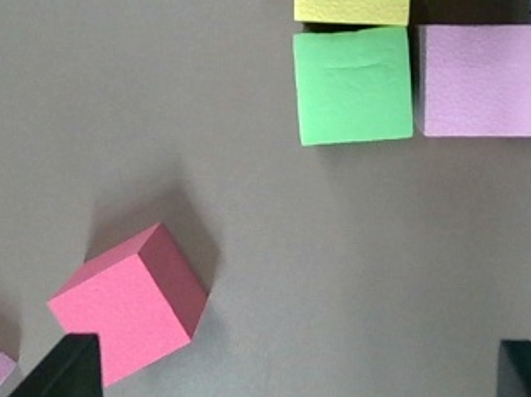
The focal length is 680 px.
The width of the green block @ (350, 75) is 0.059 metres.
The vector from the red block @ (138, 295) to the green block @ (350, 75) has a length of 0.169 metres.
